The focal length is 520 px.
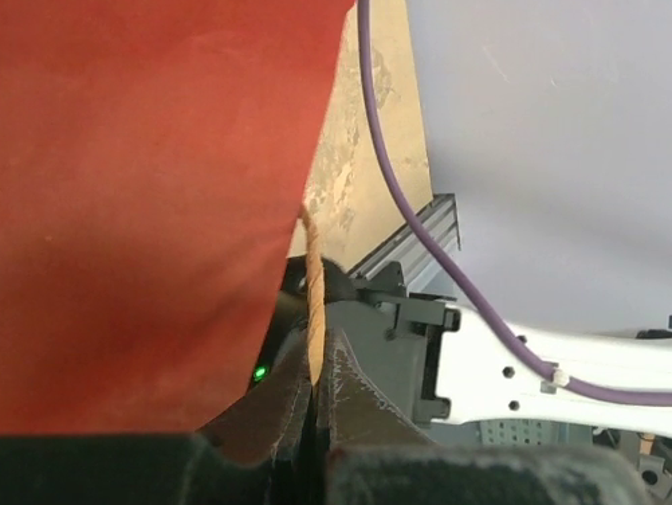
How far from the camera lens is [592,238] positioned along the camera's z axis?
0.73 meters

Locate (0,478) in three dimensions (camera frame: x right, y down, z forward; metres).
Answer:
(-0.020, 0.014, 0.032)

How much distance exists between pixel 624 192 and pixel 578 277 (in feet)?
0.49

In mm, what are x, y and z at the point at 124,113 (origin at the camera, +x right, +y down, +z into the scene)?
(-56, -37, 139)

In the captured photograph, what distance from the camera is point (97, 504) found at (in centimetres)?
3.1

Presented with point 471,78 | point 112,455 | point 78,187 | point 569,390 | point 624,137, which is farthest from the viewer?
point 471,78

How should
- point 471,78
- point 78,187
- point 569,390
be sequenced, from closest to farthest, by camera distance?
point 78,187 < point 569,390 < point 471,78

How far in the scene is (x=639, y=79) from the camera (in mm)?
617

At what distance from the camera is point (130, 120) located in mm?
140

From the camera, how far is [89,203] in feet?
0.45

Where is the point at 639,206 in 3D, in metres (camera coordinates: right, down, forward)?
(0.405, -0.062, 0.680)

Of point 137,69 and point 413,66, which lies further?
point 413,66

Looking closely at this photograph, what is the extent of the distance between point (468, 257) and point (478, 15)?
37.1 centimetres

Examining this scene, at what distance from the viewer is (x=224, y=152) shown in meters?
0.15

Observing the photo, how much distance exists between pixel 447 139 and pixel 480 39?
15.0 cm

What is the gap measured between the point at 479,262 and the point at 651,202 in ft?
0.89

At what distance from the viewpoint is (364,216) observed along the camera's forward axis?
645 mm

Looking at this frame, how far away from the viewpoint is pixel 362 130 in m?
0.63

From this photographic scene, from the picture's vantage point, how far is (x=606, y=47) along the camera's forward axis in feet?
2.04

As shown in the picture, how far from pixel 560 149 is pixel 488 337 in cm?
52.7

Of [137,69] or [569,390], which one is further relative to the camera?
[569,390]

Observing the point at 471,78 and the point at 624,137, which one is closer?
the point at 624,137

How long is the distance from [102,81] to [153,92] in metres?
0.01
